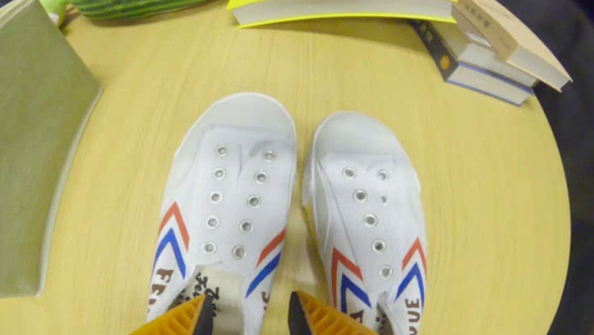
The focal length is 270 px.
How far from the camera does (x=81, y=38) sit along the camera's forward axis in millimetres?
278

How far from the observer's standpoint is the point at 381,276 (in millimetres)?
138

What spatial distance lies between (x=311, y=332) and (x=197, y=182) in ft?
0.406

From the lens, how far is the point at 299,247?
18.2 centimetres

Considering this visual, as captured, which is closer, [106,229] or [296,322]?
[296,322]

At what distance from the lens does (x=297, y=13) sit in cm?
27.5

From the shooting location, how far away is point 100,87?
0.225 meters

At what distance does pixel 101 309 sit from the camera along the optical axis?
0.437 ft

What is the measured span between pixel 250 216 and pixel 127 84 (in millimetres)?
219

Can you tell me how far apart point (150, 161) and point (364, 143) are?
0.552 ft

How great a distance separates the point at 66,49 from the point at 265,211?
247 mm

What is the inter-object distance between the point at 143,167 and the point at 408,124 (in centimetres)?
25.0

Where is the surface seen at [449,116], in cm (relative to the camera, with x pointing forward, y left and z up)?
(27.1, -18.2, 7.1)

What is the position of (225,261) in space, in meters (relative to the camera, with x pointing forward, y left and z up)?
(0.144, 0.040, -0.063)

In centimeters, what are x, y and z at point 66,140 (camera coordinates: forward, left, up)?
(18.3, 21.3, 3.6)

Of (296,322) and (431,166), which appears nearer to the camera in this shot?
(296,322)

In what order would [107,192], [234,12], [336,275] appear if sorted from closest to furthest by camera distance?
[336,275]
[107,192]
[234,12]

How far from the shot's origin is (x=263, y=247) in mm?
152

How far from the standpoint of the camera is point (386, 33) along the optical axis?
33.2 centimetres

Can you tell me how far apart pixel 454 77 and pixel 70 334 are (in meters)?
0.517

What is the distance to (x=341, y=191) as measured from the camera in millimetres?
165

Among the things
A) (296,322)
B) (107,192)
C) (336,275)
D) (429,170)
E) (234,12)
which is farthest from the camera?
(234,12)

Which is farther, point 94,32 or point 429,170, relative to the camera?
point 94,32
